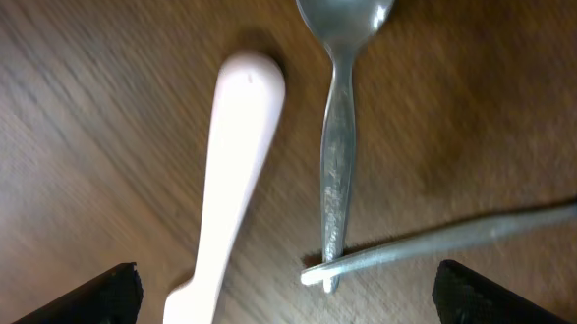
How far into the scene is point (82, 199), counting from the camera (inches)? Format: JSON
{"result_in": 5.3}
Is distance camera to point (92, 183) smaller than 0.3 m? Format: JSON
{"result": true}
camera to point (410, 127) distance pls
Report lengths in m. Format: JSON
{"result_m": 0.104}
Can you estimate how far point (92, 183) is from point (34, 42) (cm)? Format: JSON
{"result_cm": 5.5}
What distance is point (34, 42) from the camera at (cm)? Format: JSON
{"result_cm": 11.4}
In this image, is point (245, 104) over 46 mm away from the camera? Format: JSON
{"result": true}
